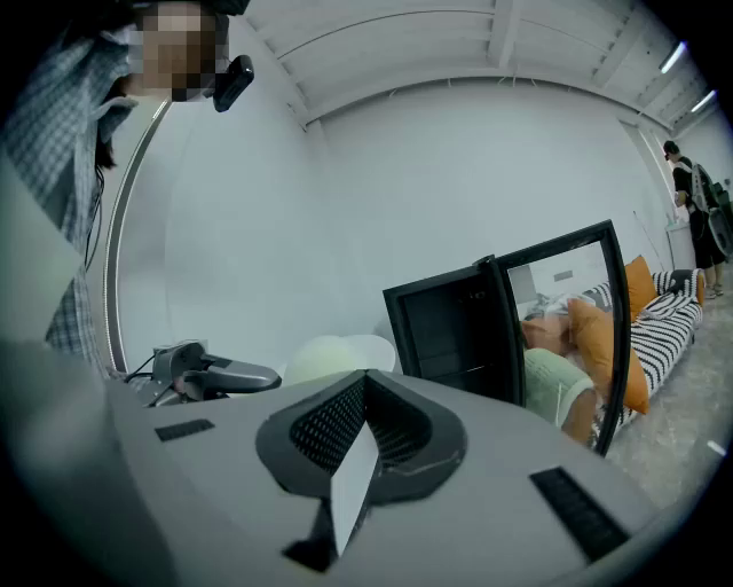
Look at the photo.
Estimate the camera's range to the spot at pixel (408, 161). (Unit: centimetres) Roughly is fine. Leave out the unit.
107

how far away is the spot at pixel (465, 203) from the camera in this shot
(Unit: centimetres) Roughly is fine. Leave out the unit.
96

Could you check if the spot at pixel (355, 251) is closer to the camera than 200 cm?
Yes.

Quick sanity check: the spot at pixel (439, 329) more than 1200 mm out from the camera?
No.

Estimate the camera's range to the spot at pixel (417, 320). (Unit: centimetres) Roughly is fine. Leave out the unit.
83

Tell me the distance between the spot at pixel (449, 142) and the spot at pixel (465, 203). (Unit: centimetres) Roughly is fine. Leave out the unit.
55

